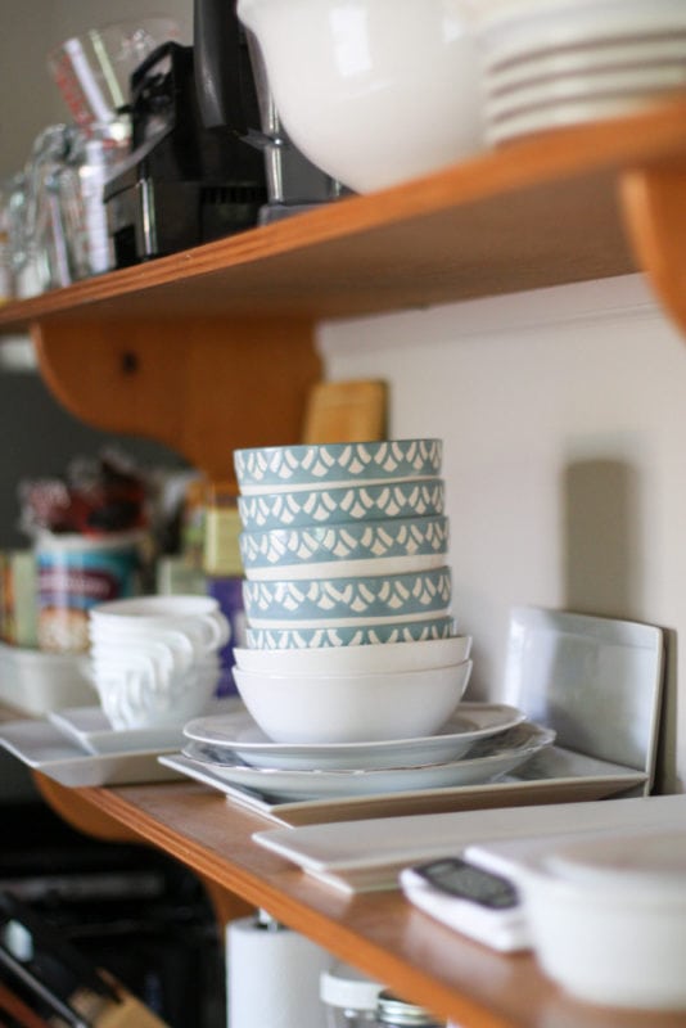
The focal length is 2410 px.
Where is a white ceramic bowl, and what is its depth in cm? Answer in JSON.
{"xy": [352, 704], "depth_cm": 167.7}
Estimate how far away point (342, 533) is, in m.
1.70
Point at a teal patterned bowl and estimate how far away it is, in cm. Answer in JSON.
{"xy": [351, 635], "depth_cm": 168.8}
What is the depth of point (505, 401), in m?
1.98
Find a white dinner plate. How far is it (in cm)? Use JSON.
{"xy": [383, 776], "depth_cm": 164.6}
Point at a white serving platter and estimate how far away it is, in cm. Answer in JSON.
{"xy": [433, 801], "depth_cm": 163.9}
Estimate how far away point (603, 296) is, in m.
1.81
